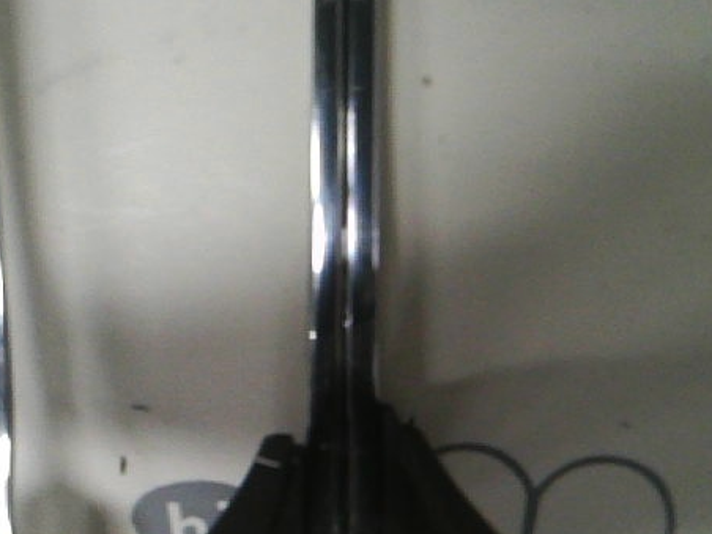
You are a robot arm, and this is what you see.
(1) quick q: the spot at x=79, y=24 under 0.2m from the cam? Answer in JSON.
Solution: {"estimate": true}
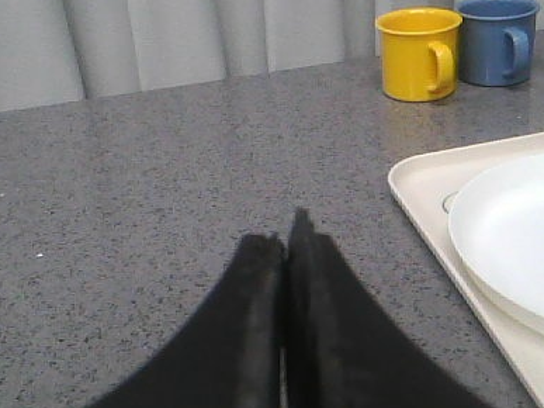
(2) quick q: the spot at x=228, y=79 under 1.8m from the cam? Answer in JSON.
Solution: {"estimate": true}
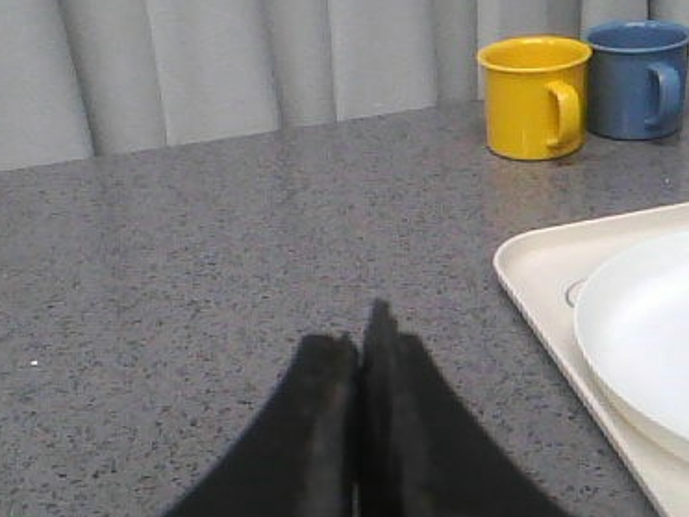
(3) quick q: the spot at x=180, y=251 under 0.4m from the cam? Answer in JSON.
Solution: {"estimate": false}
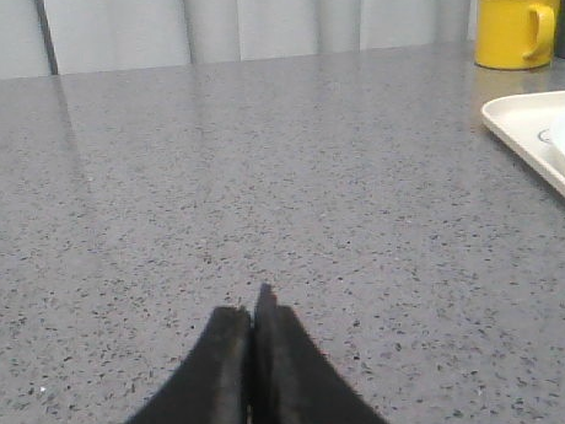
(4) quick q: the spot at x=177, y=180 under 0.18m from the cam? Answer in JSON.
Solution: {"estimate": false}
